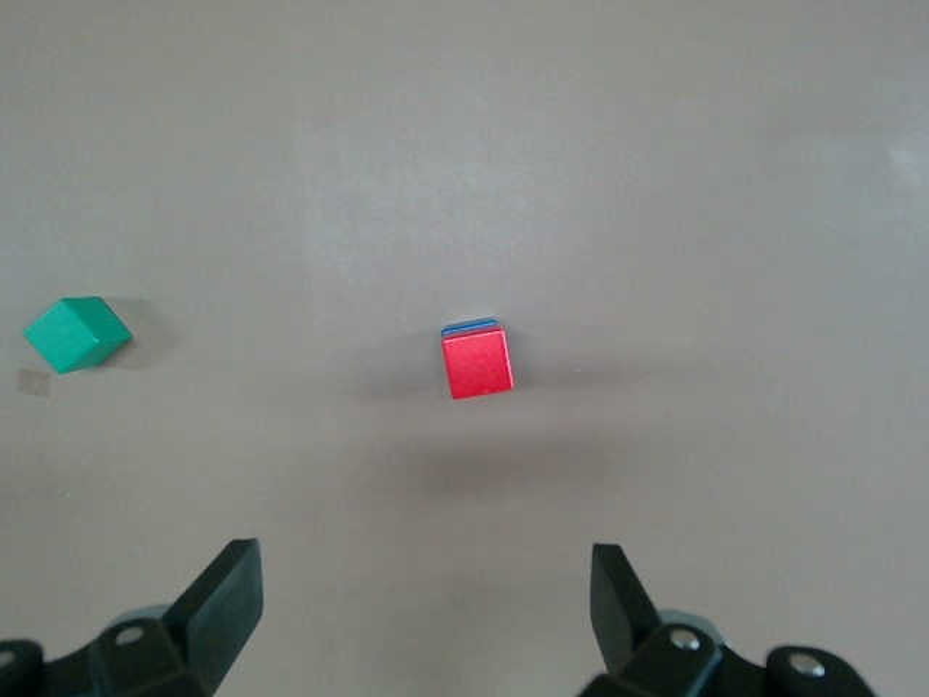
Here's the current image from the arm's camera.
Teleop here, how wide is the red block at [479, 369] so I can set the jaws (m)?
0.050

